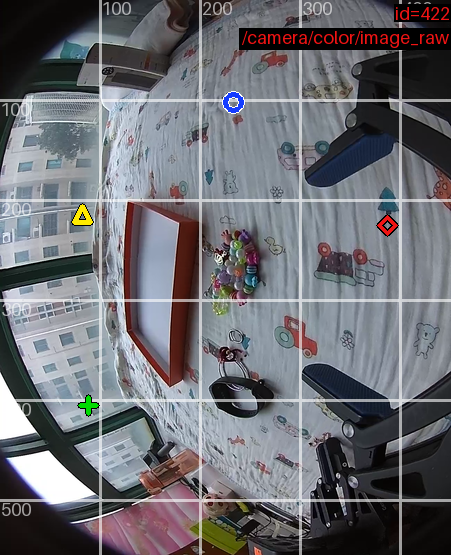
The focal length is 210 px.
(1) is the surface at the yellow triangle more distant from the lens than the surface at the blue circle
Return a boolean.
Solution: True
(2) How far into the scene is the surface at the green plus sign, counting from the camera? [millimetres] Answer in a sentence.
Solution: The picture puts the surface at the green plus sign at a depth of 530 mm.
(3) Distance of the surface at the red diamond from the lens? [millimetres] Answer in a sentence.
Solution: The depth of the surface at the red diamond is 120 mm.
